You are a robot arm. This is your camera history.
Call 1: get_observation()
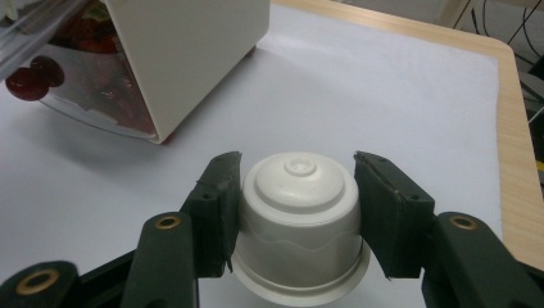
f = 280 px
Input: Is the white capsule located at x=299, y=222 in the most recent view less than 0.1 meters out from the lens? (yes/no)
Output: yes
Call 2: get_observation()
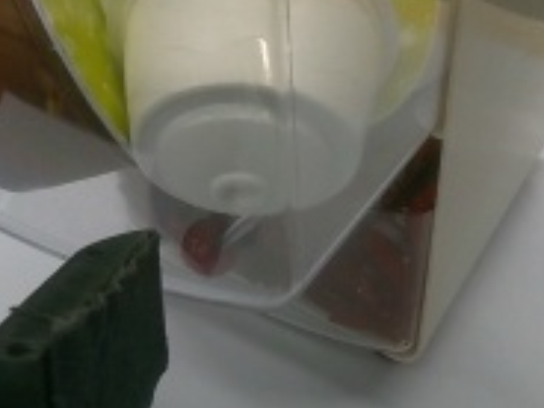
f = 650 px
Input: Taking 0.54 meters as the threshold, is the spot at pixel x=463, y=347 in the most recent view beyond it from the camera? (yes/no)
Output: no
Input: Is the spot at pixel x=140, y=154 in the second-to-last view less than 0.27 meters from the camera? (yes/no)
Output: yes
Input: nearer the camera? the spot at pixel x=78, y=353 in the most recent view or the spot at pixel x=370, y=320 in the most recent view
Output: spot at pixel x=78, y=353 in the most recent view
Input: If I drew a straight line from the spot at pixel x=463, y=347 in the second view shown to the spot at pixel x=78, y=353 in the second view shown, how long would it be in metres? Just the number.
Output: 0.18
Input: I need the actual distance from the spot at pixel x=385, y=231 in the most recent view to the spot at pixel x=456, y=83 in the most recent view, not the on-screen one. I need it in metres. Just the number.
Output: 0.05
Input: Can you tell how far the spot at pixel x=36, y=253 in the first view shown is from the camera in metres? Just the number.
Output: 0.15
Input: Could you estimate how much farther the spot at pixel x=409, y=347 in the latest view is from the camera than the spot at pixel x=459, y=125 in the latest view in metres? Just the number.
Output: 0.05
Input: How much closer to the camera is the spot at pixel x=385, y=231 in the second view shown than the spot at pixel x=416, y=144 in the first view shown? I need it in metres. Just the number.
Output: 0.04
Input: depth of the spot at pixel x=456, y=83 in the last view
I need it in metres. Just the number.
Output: 0.14
